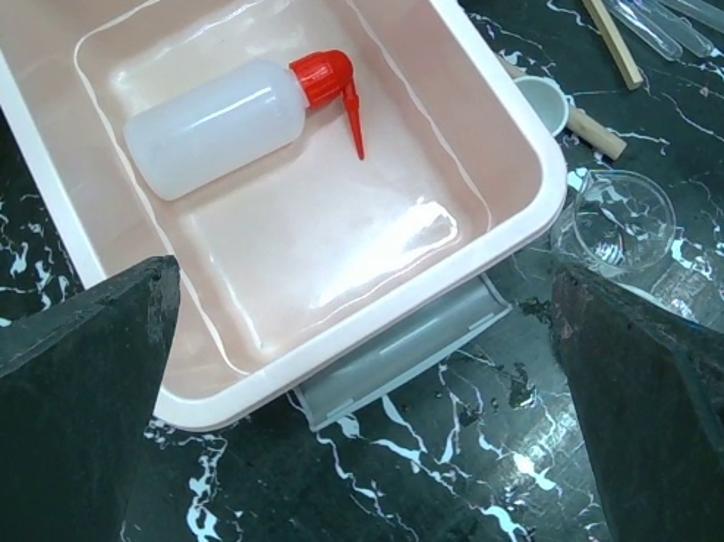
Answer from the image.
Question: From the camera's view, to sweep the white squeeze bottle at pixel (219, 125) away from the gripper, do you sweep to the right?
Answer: no

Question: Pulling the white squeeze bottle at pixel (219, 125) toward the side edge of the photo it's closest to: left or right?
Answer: left

